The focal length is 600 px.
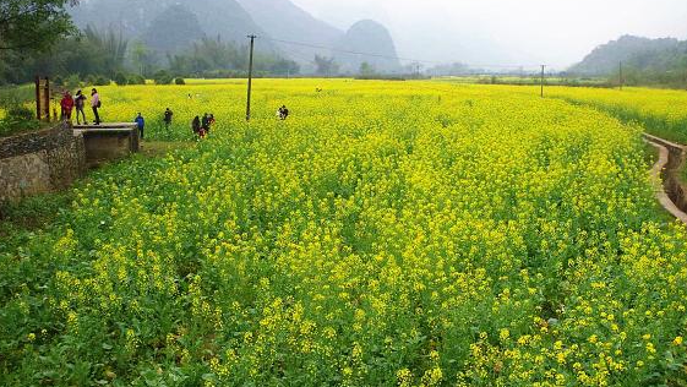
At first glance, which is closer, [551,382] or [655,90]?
[551,382]

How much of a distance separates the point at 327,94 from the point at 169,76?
83.7 feet

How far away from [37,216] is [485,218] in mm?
11468

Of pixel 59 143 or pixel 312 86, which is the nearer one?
pixel 59 143

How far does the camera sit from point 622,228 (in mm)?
14464

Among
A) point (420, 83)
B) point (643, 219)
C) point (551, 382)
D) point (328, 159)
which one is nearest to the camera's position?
point (551, 382)

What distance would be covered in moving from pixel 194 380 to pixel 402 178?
10685mm

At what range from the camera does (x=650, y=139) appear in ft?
103

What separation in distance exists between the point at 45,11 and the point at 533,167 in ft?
54.6

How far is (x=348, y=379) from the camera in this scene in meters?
7.82

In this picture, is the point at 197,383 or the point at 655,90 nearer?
the point at 197,383

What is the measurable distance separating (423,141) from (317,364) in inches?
646

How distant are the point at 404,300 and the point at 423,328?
61cm

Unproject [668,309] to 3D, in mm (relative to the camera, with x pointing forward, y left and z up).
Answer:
(9428, -5163, -1841)

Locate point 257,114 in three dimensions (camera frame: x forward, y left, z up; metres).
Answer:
(33.92, 4.76, 4.42)

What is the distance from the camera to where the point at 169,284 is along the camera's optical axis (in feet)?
35.8

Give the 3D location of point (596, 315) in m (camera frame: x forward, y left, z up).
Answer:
(9.53, -4.05, -1.95)

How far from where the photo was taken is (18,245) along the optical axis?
14.0 meters

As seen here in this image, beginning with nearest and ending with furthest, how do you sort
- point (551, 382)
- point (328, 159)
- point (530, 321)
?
1. point (551, 382)
2. point (530, 321)
3. point (328, 159)

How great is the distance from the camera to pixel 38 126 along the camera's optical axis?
1920 cm

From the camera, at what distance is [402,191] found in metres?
16.7

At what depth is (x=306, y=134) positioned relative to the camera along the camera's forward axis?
25440 millimetres

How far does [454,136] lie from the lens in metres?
25.1
